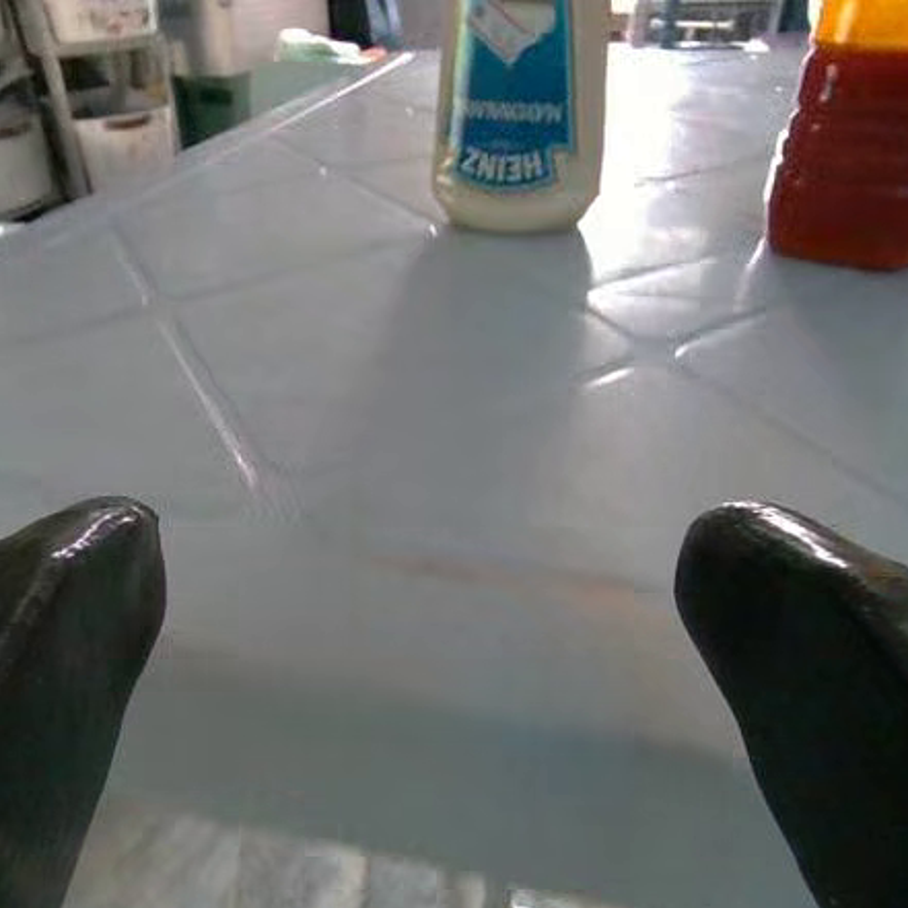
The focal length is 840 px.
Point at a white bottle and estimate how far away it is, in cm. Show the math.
Position in the image: (519, 108)
Opposite edges: (438, 111), (604, 118)
Size in pixels = √((604 − 438)² + (118 − 111)²) = 166 px
Physical size ≈ 5.5 cm
Distance from the camera = focal length × physical size ÷ size in pixels = 840 × 5.5 ÷ 166 = 27.8 cm
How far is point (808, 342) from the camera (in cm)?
21.9
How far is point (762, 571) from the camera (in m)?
0.08
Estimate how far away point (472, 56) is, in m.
0.26
